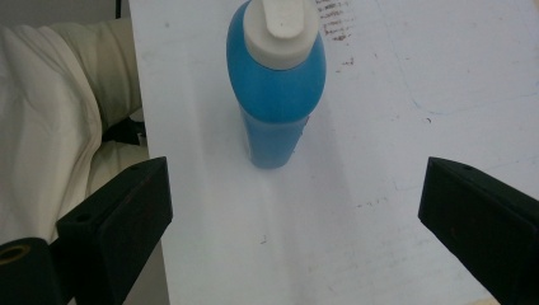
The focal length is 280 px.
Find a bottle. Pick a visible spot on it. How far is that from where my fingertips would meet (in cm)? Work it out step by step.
Where the fingertips would meet: pixel (290, 173), depth ≈ 11.2 cm
Bottle: pixel (276, 57), depth ≈ 12.0 cm
Ahead = object depth − fingertip depth = 12.0 − 11.2 = 0.8 cm
Right of the fingertips ≈ -0.5 cm
Down from the fingertips ≈ -5.0 cm
Straight-line distance = √(ahead² + right² + down²) = √(0.8² + (-0.5)² + (-5.0)²) = 5.1 cm
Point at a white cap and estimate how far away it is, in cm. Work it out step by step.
Position in the image: (280, 20)
Edges: (244, 34), (315, 34)
Size in the image = 315 − 244 = 71 px
True size ≈ 3.0 cm
Depth = focal length × true size ÷ size in the image = 280 × 3.0 ÷ 71 = 11.8 cm
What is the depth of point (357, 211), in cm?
27.6
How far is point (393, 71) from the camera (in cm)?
30.7
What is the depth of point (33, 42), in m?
0.392
